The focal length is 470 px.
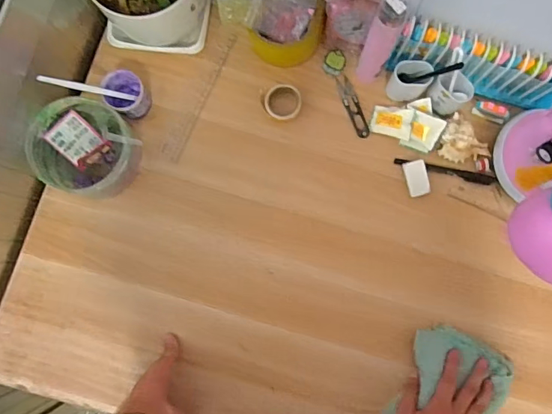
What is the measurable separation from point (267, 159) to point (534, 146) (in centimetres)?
36.2

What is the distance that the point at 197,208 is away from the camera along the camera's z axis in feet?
2.089

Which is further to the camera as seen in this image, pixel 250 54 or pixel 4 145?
pixel 250 54

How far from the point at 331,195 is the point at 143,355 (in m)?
0.323

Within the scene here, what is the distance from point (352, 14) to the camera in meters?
0.611

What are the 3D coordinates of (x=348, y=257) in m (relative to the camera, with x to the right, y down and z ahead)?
(0.102, 0.069, 0.634)

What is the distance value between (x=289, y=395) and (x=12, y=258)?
40.1cm

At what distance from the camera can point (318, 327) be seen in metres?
0.629

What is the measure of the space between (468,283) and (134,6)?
22.13 inches

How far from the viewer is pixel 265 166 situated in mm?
638

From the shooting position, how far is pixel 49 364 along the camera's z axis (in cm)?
62.6

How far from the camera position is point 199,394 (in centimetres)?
61.6

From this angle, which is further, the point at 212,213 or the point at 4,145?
the point at 212,213

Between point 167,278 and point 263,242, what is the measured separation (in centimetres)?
13.3

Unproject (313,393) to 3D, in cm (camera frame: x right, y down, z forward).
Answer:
(5.2, 24.6, 61.6)

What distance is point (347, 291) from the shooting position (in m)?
0.634

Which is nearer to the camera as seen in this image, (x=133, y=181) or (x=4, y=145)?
(x=4, y=145)

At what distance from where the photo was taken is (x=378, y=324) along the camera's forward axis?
2.068 ft

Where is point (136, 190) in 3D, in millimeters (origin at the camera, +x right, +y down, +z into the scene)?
(-183, -23, 644)

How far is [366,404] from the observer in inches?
24.17

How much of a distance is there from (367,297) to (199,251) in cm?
23.6
